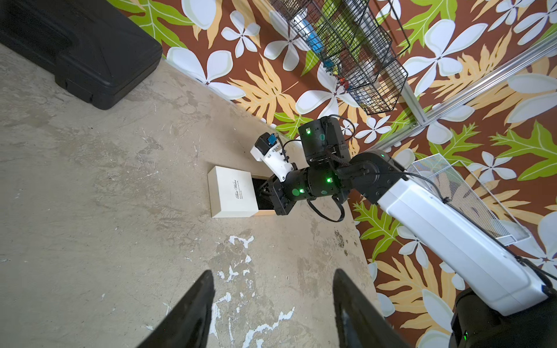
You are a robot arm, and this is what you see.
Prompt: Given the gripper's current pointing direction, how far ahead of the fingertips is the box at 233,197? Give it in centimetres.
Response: Looks like 26.2 centimetres.

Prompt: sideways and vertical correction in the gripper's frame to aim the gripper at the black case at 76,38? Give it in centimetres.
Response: It's 29.8 centimetres left and 12.3 centimetres up in the gripper's frame.

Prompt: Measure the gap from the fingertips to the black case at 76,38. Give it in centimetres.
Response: Distance is 42.8 centimetres.

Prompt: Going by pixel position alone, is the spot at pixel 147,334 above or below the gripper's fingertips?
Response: In the photo, the spot at pixel 147,334 is below the gripper's fingertips.

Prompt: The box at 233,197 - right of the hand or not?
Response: no

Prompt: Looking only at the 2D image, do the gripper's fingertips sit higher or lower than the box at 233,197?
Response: In the 2D image, the gripper's fingertips appear lower than the box at 233,197.

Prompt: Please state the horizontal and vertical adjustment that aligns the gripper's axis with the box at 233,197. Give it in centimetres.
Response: The in-plane displacement from the gripper axis to the box at 233,197 amounts to 8.6 centimetres left and 13.1 centimetres down.

